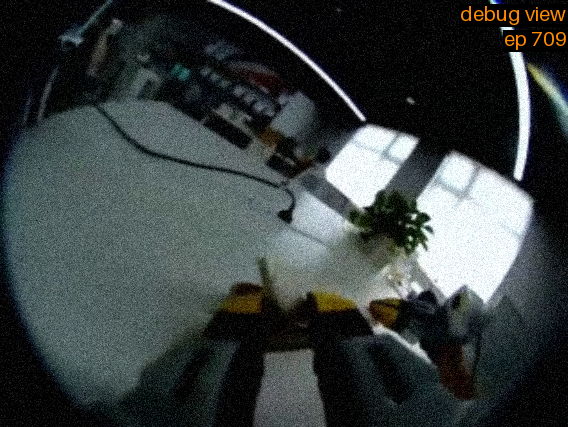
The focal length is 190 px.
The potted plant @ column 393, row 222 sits 0.81 m from the camera.
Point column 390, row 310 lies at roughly 0.21 m from the camera.
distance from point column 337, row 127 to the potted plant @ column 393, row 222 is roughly 4.45 m
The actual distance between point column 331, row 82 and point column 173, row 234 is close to 3.88 m.
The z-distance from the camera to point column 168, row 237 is 0.15 m.
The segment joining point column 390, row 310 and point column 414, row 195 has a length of 2.74 m.
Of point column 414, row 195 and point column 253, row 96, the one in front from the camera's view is point column 414, row 195.
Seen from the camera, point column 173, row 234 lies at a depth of 0.16 m.
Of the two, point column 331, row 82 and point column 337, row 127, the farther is point column 337, row 127.
